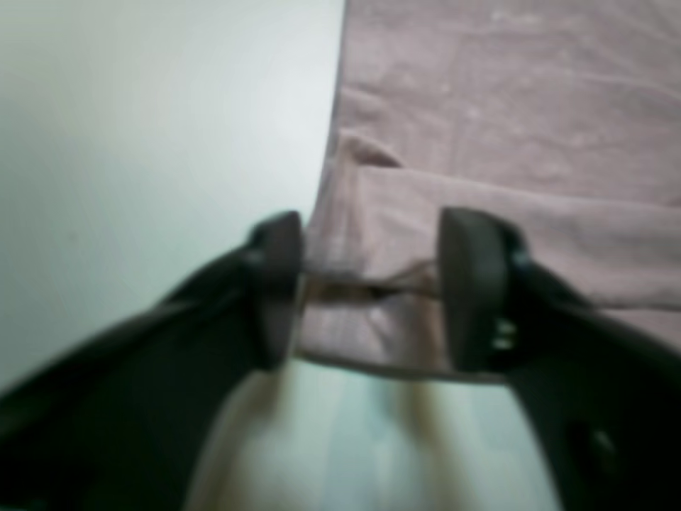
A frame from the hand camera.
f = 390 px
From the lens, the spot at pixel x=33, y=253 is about 16.1 centimeters away.
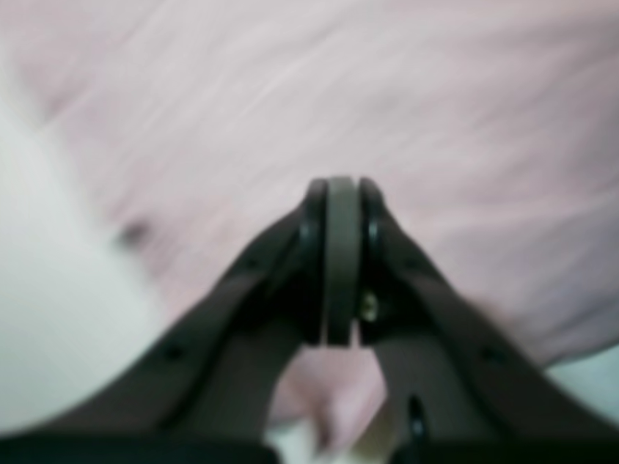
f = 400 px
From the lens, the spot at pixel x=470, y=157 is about 19.6 centimeters away.
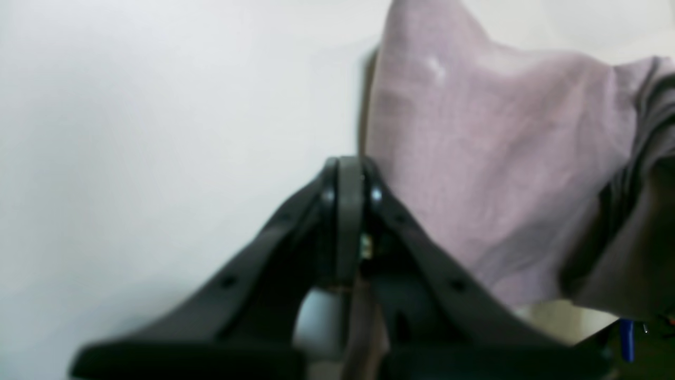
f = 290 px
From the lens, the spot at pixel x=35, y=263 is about 7.5 centimeters away.
